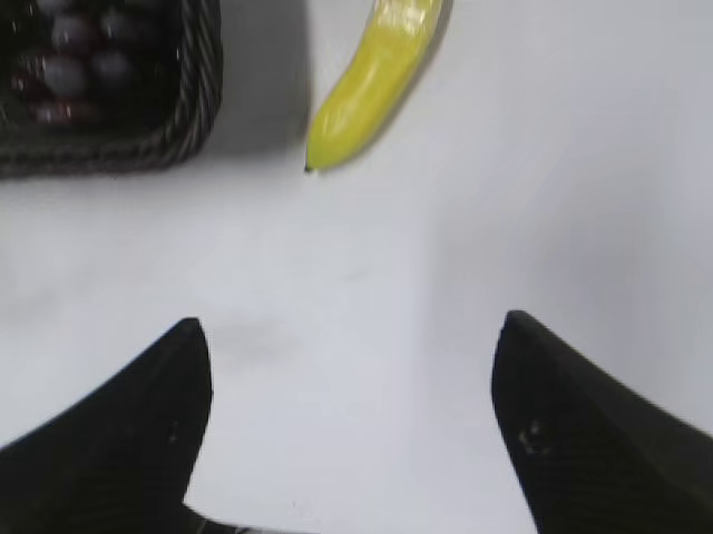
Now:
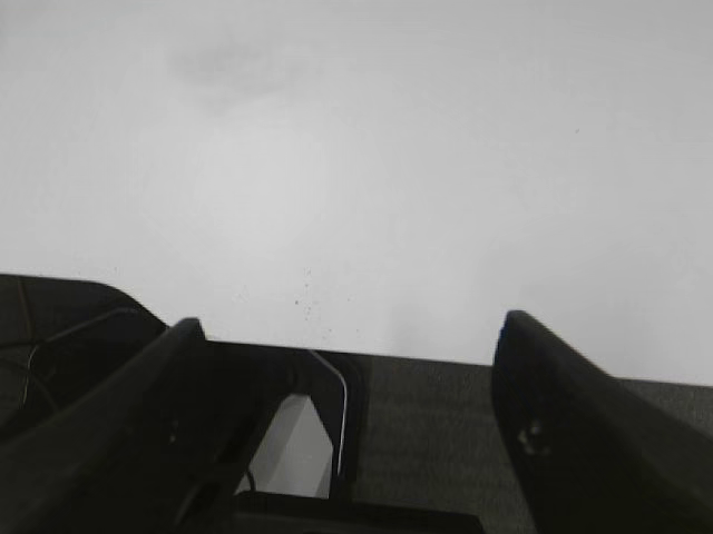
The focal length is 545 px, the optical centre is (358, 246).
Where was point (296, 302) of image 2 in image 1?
[301, 508]
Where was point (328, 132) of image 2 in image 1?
[322, 393]
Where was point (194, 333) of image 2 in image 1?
on the gripper
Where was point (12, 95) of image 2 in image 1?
[81, 356]
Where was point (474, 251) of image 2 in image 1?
[431, 481]
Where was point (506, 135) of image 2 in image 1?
[457, 402]
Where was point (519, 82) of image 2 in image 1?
[468, 366]
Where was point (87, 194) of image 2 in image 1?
hidden
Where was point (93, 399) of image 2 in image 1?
on the gripper
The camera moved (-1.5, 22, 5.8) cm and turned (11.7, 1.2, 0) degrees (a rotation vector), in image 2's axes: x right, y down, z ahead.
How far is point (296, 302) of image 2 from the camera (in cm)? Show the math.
Same point in image 1: (301, 508)
Lens distortion: small
With the camera's turn undone = (301, 508) rotated by (-11.7, -1.2, 0) degrees = (281, 663)
Shift in y = 663 - 302 = 361 px
Pixels from centre = 663 - 246 = 417 px
Depth = (focal length · move down - pixels from centre · move ahead) / shift = (545 · 22 - 417 · 5.8) / 361 = (11990 - 2418.6) / 361 = 9571.4 / 361 = 26.5 cm
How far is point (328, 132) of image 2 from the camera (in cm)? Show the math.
Same point in image 1: (322, 393)
Lens distortion: small
With the camera's turn undone = (322, 393) rotated by (-11.7, -1.2, 0) degrees = (307, 522)
Shift in y = 522 - 132 = 390 px
Pixels from centre = 522 - 246 = 276 px
Depth = (focal length · move down - pixels from centre · move ahead) / shift = (545 · 22 - 276 · 5.8) / 390 = (11990 - 1600.8) / 390 = 10389.2 / 390 = 26.6 cm
